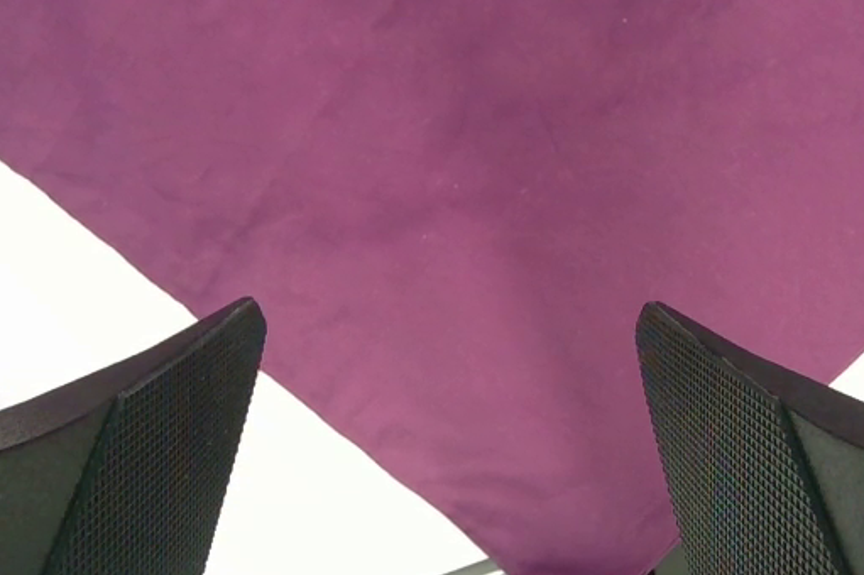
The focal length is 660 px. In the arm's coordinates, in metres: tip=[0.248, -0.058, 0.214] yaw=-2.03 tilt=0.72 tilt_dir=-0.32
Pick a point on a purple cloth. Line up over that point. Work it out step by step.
Purple cloth: at (460, 88)
Going straight down, the gripper lands at: (501, 206)
Error right in the image ≈ -0.021 m
Error up in the image ≈ 0.060 m
Image right, in the arm's axes = (cos(yaw), sin(yaw)) = (cos(-2.03), sin(-2.03)) = (-0.443, -0.896)
Image up, in the arm's axes = (-sin(yaw), cos(yaw)) = (0.896, -0.443)
Move = error right × image right + error up × image up = -0.021 × (-0.443, -0.896) + 0.060 × (0.896, -0.443) = (0.063, -0.008) m
Goal = tip + move = (0.248, -0.058) + (0.063, -0.008) = (0.311, -0.066) m
Distance to move = √(0.063² + (-0.008)²) = 0.064 m
Lined up already (within 0.02 m)? 0.064 ≥ 0.02, so no
